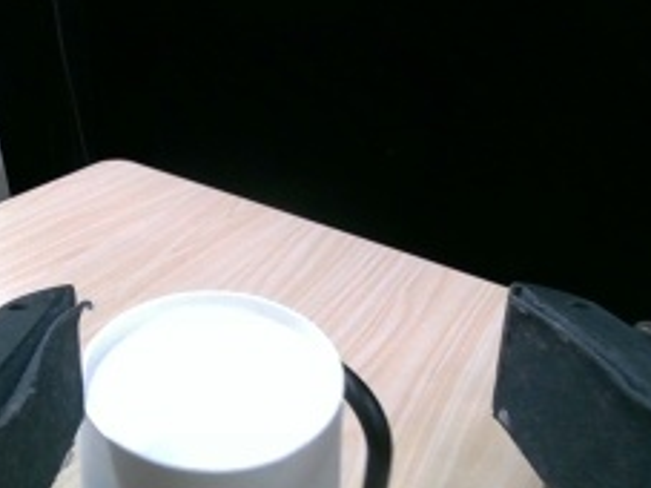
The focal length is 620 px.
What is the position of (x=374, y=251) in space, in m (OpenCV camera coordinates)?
(0.036, 0.006, 0.492)

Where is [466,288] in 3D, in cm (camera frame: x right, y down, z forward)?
(9.7, 3.2, 45.9)

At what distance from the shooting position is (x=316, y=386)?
139mm

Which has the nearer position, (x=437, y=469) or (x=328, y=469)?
(x=328, y=469)

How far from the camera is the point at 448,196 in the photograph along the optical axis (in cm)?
113.9

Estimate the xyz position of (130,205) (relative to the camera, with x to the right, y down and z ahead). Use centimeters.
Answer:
(-16.7, -3.3, 51.7)

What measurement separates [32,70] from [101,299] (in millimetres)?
1142

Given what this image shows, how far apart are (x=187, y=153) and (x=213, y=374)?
4.261 feet

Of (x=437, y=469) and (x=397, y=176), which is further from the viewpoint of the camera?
(x=397, y=176)

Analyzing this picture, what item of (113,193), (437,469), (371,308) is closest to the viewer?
(437,469)

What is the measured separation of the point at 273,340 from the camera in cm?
15.2

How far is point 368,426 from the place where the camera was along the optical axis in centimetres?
15.6

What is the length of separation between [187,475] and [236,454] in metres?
0.01

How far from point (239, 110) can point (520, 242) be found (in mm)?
598

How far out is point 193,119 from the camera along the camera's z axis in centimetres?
134.8

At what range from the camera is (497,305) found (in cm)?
44.4

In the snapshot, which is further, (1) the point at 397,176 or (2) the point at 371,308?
(1) the point at 397,176

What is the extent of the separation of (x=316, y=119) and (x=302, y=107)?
0.118 ft

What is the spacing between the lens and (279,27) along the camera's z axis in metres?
1.18

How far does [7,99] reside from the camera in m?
1.30

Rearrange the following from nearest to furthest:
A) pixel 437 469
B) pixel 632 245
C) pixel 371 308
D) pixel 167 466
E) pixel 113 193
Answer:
1. pixel 167 466
2. pixel 437 469
3. pixel 371 308
4. pixel 113 193
5. pixel 632 245

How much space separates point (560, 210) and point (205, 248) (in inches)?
29.57

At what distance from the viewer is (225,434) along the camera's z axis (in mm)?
123
